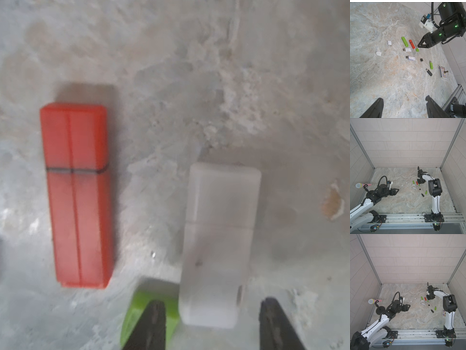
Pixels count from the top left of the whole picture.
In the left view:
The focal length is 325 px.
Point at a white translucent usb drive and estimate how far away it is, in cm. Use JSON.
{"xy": [218, 242], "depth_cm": 10.2}
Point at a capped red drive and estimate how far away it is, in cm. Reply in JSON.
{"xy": [78, 195], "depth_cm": 9.6}
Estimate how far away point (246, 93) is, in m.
0.097
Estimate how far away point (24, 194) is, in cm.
10.5
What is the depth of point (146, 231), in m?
0.110
